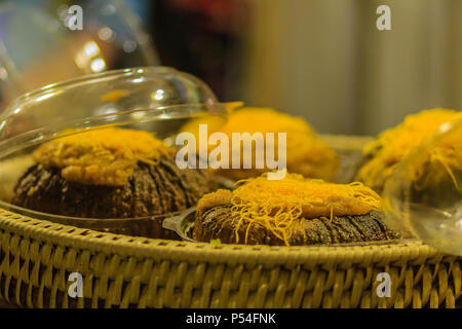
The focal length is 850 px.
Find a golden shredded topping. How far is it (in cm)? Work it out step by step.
Location: (291, 203)
Endpoints: (198, 207), (379, 198)
Size in pixels = √((379 - 198)² + (207 - 198)²) = 181 px
True size ≈ 10.6 cm
Depth = focal length × true size / size in pixels = 850 × 10.6 / 181 = 49.8 cm
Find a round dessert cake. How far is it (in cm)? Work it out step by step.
Location: (292, 213)
Endpoints: (197, 213), (380, 213)
Size in pixels = 380 - 197 = 183 px
True size ≈ 10.7 cm
Depth = focal length × true size / size in pixels = 850 × 10.7 / 183 = 49.7 cm
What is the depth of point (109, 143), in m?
0.59
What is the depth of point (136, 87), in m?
0.55
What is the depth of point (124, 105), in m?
0.54
